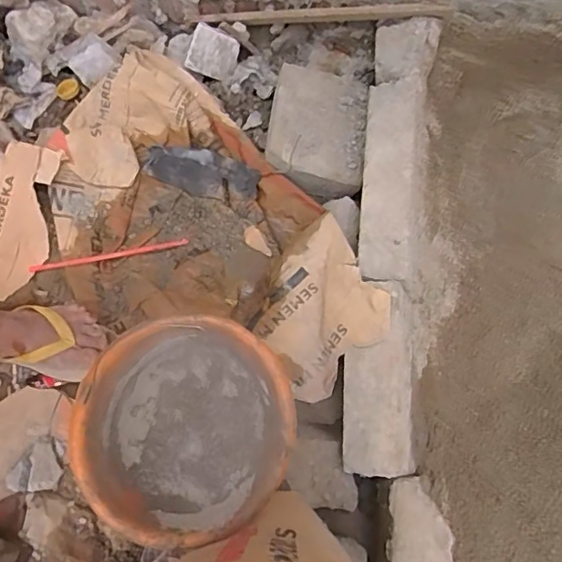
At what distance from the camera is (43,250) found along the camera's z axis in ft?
2.753

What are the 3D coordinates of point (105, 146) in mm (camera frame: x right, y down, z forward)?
(-297, -228, 883)

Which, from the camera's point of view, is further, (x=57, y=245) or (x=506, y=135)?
(x=506, y=135)

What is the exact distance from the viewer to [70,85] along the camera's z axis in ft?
3.192

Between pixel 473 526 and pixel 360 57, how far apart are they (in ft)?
2.791

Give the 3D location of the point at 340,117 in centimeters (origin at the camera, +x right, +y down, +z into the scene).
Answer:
(10.5, -28.7, 91.5)

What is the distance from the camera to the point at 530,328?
3.073 ft

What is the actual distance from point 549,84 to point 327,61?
46.0 cm

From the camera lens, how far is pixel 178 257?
0.854 m

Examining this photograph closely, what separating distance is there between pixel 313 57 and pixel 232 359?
0.655 m

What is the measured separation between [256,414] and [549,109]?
0.887 metres

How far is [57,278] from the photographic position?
0.829 m

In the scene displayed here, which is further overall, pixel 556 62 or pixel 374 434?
pixel 556 62

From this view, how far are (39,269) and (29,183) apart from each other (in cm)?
14.5

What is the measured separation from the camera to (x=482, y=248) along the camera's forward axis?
1002 millimetres

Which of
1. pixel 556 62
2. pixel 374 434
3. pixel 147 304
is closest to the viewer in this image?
pixel 374 434

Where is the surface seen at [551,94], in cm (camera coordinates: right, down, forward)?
(55.5, -38.3, 107.1)

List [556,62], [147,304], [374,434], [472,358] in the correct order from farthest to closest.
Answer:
[556,62]
[472,358]
[147,304]
[374,434]

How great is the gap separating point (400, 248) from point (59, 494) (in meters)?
0.598

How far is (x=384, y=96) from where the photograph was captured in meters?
0.873

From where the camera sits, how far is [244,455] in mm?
648

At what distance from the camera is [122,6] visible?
1.000 m
